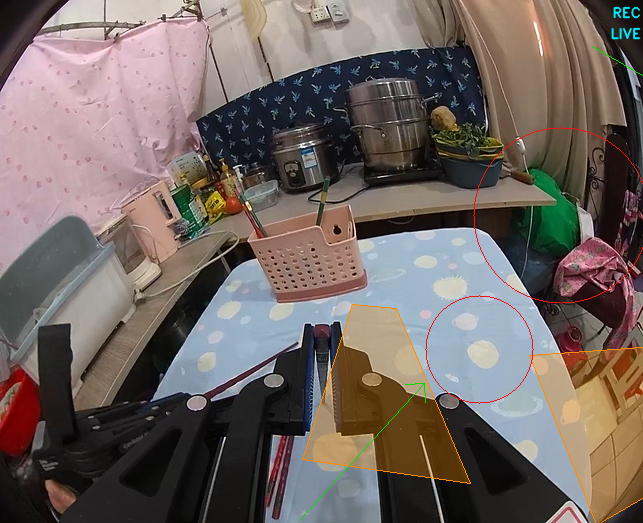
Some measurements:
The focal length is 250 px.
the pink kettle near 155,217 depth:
0.681 m
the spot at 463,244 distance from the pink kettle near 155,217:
0.900 m
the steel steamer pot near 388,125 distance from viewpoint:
0.672 m
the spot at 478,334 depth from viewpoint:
0.303 m
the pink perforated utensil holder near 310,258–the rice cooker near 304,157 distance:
0.595 m
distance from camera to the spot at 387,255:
0.532 m
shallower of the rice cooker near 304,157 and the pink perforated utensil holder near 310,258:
the pink perforated utensil holder
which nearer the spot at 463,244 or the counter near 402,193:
the spot at 463,244
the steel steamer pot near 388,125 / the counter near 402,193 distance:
0.228 m
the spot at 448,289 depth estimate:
0.396 m
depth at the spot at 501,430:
0.184 m
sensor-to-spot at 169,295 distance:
0.519 m
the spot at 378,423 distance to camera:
0.062 m
